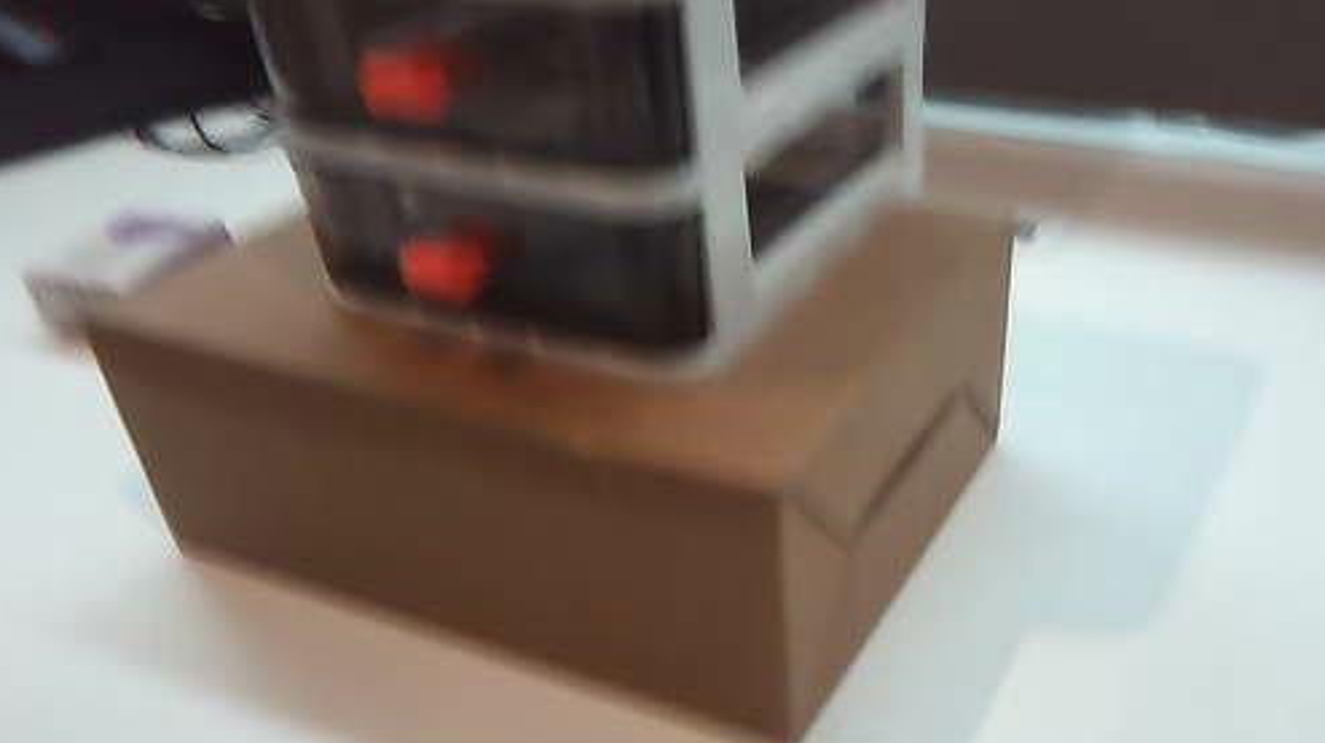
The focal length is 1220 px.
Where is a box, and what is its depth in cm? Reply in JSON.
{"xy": [693, 543], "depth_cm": 29.7}
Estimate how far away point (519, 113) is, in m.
0.28
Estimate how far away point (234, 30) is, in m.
0.91
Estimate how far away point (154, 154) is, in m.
0.74
